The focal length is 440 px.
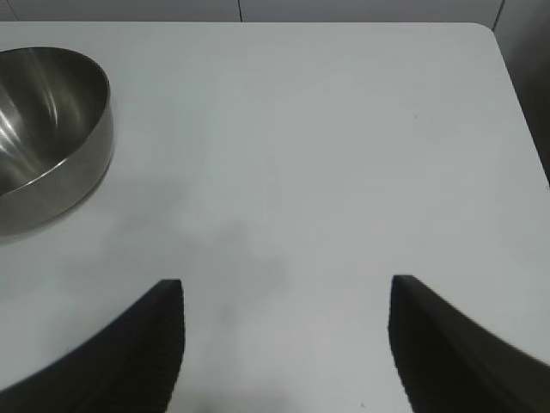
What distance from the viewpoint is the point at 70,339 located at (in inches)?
13.39

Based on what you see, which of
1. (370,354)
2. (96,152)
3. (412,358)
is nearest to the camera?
(412,358)

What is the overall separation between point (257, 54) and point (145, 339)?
55.9 centimetres

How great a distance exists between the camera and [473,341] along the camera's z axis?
0.085 meters

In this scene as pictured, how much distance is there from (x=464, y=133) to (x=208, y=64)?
332 millimetres

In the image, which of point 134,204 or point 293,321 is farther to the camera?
point 134,204

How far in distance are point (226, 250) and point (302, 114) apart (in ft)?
0.678

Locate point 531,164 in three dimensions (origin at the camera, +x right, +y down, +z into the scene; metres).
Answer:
(0.262, -0.033, 0.460)

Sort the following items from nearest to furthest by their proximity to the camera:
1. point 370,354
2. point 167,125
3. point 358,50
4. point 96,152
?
1. point 370,354
2. point 96,152
3. point 167,125
4. point 358,50

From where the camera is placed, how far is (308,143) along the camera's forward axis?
0.486 m

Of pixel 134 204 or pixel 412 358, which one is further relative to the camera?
pixel 134 204

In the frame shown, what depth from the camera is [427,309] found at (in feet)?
0.320

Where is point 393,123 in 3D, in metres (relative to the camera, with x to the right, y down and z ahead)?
(0.132, -0.084, 0.506)

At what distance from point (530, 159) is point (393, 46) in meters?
0.248

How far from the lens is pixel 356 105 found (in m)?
0.529

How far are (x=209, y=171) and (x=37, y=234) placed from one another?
168mm

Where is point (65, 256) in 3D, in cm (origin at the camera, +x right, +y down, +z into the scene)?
(-18.6, 5.2, 38.9)

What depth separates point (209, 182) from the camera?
1.470ft

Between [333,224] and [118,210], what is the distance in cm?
20.6

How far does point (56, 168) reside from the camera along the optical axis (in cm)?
35.3

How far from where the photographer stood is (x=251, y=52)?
608 mm

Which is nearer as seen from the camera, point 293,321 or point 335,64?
point 293,321

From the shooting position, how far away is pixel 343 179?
45.0 centimetres
